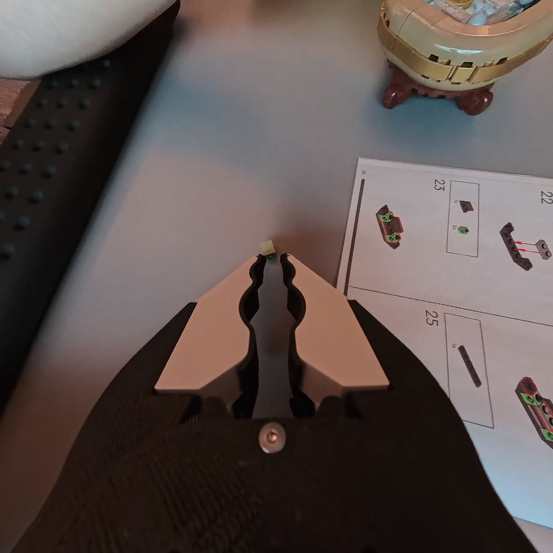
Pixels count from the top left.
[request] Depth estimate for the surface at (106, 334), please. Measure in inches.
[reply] around 6.2 inches
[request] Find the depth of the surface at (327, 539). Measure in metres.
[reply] around 0.038 metres
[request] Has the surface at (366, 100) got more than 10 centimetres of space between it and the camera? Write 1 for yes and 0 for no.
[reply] 1
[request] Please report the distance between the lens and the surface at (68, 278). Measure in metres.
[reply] around 0.173 metres
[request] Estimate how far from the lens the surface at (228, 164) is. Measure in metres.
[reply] around 0.186 metres
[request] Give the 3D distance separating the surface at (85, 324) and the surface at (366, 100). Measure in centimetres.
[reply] around 27.2 centimetres
